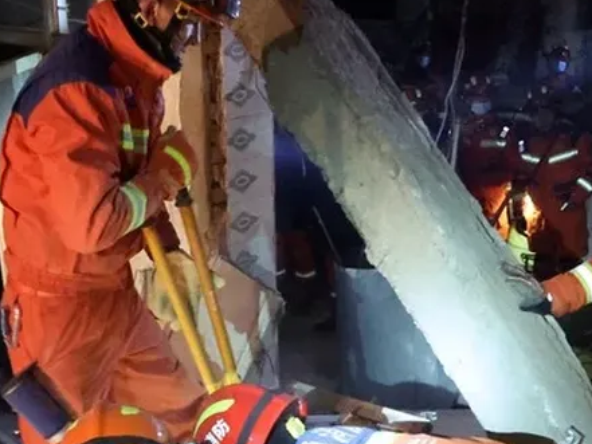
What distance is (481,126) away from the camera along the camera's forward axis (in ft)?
23.5

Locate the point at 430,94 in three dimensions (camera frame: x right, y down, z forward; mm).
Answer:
(1203, -1133, 9108)

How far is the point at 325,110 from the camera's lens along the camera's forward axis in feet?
11.9

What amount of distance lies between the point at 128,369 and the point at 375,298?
2.02 m

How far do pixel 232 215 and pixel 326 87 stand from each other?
0.97 meters

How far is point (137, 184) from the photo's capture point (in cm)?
332

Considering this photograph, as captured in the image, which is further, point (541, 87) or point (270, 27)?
point (541, 87)

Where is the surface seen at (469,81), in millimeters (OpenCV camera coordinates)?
(1690, -1362, 9926)

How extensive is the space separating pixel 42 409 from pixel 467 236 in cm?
164

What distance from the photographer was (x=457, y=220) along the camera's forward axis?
3.61 meters

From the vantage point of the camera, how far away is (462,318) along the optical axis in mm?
3535

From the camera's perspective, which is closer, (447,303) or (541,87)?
(447,303)

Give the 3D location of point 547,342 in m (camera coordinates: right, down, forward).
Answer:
(0.90, 0.44, 3.55)

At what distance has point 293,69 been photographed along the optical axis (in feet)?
12.2

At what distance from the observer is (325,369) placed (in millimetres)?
6593

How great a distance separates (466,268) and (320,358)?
11.1 feet

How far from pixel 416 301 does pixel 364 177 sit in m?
0.49

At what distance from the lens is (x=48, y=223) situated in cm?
332

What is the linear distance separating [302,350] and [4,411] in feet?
6.79

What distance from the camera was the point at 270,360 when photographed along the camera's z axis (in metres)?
4.52

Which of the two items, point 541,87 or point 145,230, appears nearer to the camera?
point 145,230
